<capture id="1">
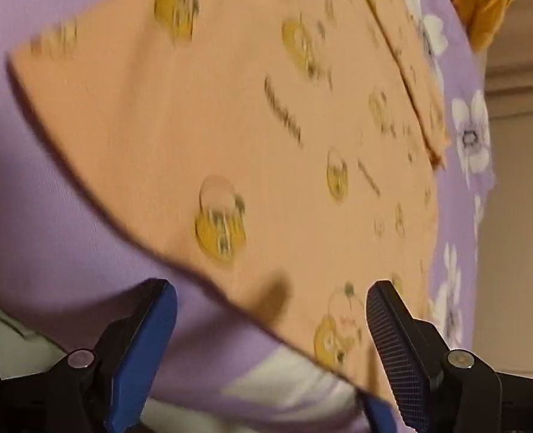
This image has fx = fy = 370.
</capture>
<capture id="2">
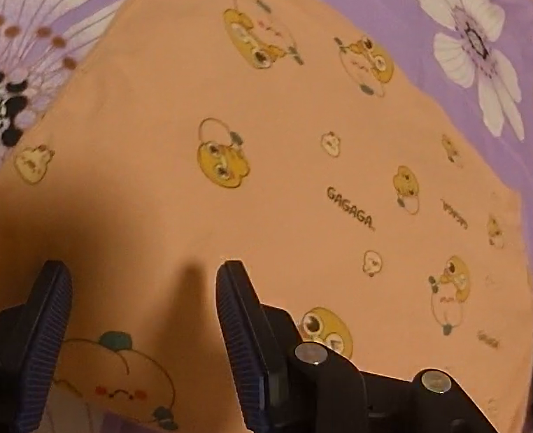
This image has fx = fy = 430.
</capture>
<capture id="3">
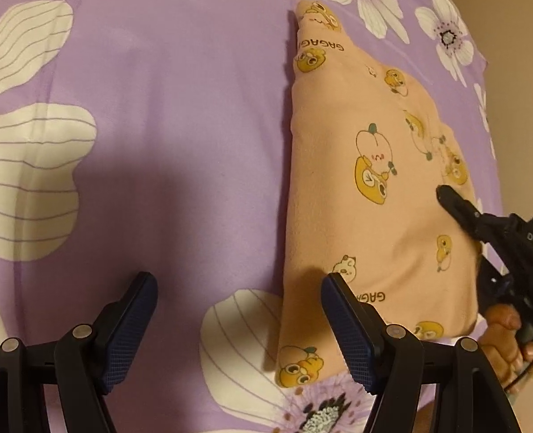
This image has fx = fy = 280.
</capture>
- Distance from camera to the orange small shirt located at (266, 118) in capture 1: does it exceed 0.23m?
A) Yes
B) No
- B
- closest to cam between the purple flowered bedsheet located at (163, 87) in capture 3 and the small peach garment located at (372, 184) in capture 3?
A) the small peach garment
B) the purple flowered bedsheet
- B
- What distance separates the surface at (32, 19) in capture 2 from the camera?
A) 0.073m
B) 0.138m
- B
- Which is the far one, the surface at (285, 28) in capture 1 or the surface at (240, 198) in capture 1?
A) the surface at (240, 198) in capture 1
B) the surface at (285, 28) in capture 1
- B
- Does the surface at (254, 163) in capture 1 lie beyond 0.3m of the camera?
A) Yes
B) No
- B
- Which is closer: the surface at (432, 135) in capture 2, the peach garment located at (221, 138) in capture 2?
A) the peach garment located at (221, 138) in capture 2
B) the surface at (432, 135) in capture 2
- A
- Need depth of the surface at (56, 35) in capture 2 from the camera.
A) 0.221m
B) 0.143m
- B
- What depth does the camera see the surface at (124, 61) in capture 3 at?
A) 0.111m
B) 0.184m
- A
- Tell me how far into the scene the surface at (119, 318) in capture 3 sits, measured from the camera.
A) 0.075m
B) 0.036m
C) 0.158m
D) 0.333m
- A
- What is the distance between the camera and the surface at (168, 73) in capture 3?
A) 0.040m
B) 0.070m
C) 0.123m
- C
